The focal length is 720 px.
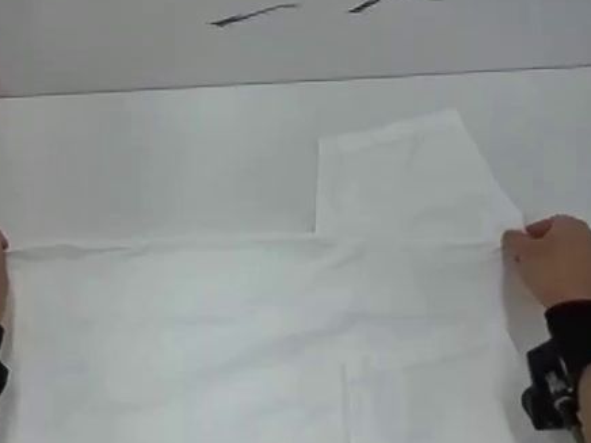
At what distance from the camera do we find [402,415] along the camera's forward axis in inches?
24.77

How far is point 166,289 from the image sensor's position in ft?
2.125

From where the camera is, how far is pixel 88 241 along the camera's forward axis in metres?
0.653

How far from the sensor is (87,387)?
0.603 m

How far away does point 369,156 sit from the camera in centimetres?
73.1

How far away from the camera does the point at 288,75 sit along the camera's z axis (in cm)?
70.5
